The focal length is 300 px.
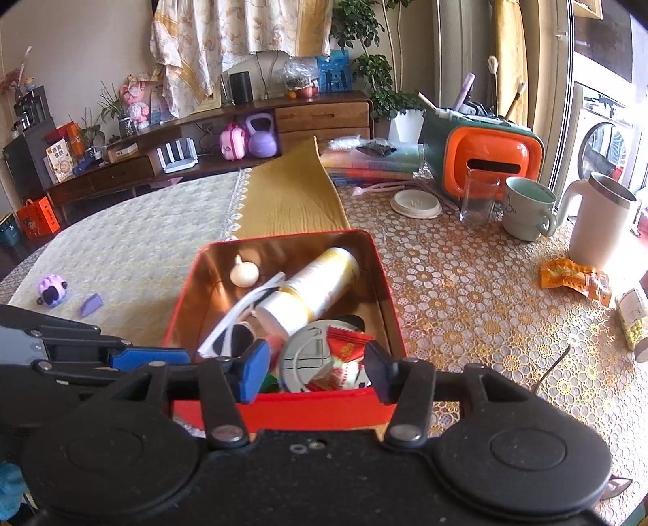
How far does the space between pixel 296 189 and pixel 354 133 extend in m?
1.169

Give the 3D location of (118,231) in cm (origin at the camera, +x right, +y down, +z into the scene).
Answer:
(-40.1, -9.0, 50.7)

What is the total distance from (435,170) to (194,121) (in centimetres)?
158.1

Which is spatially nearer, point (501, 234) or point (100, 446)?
point (100, 446)

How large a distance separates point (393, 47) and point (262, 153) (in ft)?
3.254

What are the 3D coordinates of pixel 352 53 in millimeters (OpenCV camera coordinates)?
(200, -1317, 1426)

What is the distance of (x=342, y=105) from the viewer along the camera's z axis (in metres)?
1.419

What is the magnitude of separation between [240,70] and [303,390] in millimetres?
1958

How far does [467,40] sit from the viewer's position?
103.0 centimetres

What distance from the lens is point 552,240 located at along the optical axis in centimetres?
37.6

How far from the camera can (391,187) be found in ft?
1.689

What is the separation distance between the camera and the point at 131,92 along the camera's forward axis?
147.5 cm

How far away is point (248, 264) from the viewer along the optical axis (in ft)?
1.075

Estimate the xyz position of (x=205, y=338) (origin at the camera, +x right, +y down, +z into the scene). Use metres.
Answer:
(-0.114, 0.063, 0.285)

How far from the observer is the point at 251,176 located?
611 millimetres

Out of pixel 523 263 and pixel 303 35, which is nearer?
pixel 523 263

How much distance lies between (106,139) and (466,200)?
8.157 ft

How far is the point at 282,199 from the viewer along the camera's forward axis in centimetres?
51.4

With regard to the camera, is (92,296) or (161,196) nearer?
(92,296)

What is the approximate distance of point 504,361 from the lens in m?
0.243

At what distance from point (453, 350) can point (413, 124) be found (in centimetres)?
158.1

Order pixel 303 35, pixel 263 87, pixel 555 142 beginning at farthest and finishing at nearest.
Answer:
pixel 263 87 → pixel 303 35 → pixel 555 142

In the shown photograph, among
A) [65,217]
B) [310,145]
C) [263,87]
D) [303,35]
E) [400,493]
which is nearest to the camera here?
[400,493]
